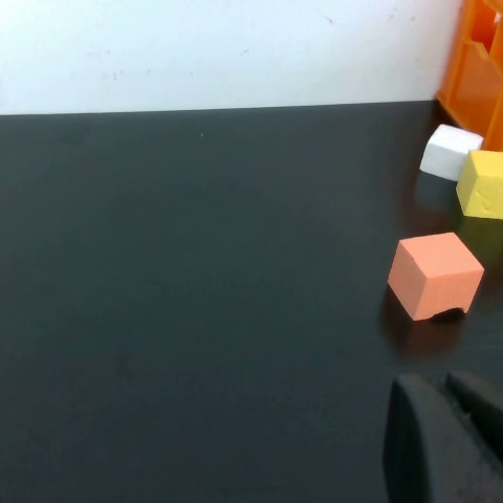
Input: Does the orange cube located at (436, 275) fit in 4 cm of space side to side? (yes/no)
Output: no
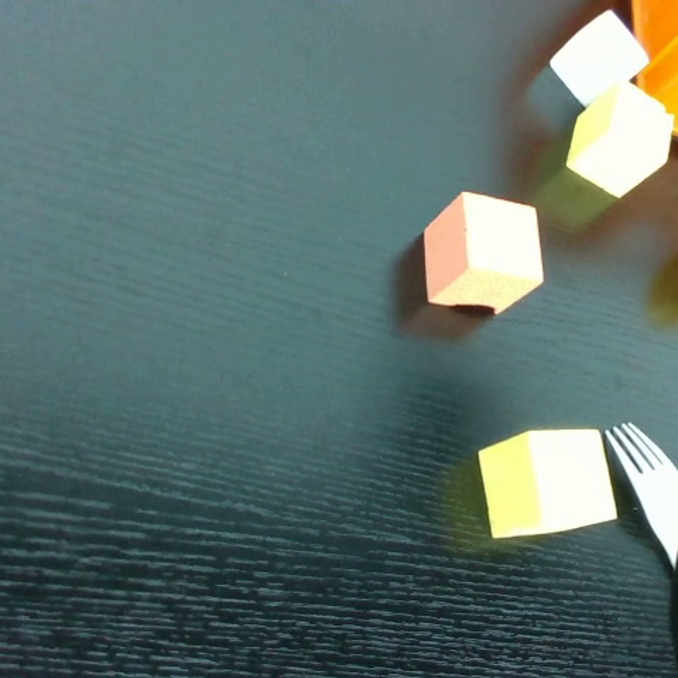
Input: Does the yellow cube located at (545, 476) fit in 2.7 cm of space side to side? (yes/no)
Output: no
